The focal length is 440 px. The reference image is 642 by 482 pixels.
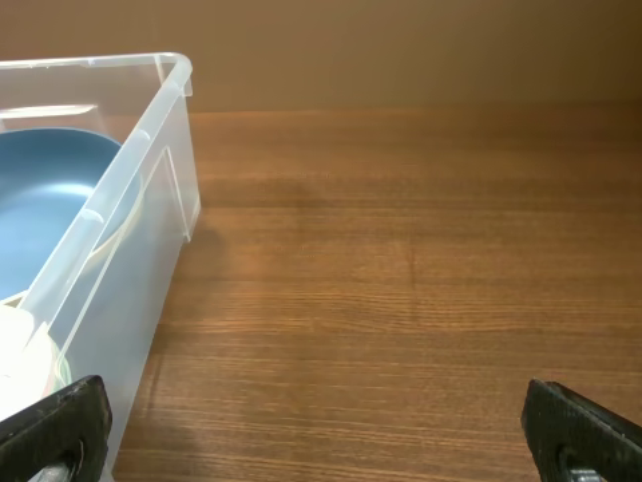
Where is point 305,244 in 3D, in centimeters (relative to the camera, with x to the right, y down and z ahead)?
(-1.3, 0.3, 38.0)

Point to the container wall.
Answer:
(119, 216)

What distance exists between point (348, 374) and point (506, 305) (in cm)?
13.0

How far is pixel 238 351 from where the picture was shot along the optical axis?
0.972 ft

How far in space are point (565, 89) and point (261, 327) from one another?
52.8cm

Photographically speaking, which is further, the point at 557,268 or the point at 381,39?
the point at 381,39

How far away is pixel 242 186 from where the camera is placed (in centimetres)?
45.5

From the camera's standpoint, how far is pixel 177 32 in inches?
21.51

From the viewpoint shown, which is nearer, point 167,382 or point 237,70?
point 167,382

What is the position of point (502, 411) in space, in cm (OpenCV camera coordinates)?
(10.8, 10.1, 25.5)

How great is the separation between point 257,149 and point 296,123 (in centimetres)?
8.0

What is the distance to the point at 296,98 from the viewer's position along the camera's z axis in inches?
23.38

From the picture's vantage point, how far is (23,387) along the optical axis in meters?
0.142

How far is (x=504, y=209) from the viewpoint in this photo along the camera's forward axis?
40.8 cm

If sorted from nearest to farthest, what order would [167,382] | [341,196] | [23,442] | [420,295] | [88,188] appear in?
[23,442] → [167,382] → [420,295] → [88,188] → [341,196]

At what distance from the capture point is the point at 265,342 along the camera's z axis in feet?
0.988

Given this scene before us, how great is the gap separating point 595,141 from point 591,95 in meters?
0.120

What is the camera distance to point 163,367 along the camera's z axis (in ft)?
0.949
